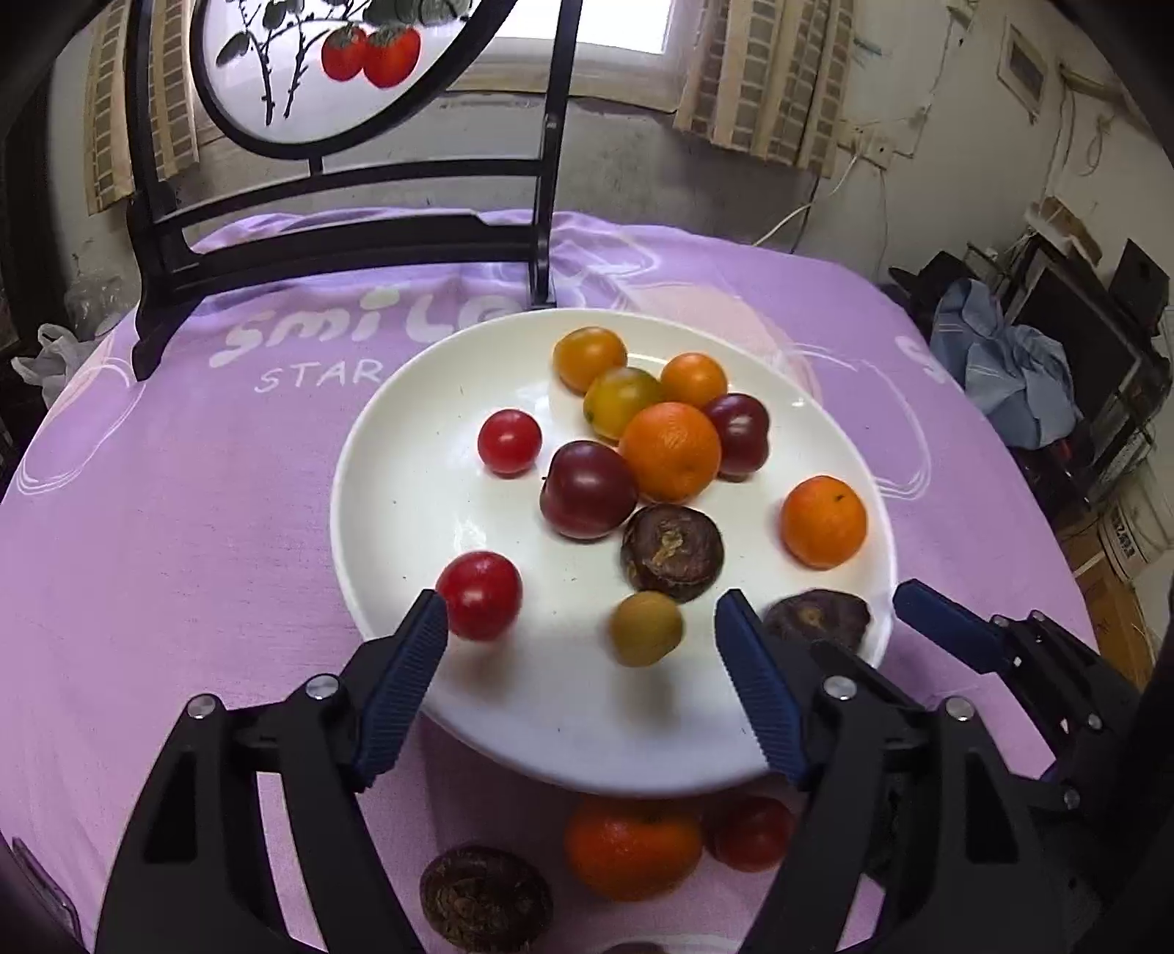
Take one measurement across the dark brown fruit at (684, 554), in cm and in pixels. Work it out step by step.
Actual size ≈ 4.2 cm
Edge pixels: (623, 536), (722, 566)
Apparent size = √((722 - 623)² + (566 - 536)²) = 103 px
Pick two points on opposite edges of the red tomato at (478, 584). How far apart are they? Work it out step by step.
Actual size ≈ 3.2 cm
Edge pixels: (468, 552), (496, 638)
Apparent size = √((496 - 468)² + (638 - 552)²) = 90 px
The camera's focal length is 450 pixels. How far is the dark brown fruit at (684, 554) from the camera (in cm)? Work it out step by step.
Depth = focal length × actual size / apparent size = 450 × 4.2 / 103 = 18.3 cm
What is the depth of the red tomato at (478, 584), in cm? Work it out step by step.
Depth = focal length × actual size / apparent size = 450 × 3.2 / 90 = 16.0 cm
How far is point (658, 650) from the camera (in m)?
0.146
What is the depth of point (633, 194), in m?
0.827
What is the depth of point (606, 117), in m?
0.678
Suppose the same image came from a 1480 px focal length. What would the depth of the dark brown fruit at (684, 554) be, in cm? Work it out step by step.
Depth = focal length × actual size / apparent size = 1480 × 4.2 / 103 = 60.3 cm
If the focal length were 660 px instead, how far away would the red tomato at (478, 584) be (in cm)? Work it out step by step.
Depth = focal length × actual size / apparent size = 660 × 3.2 / 90 = 23.5 cm
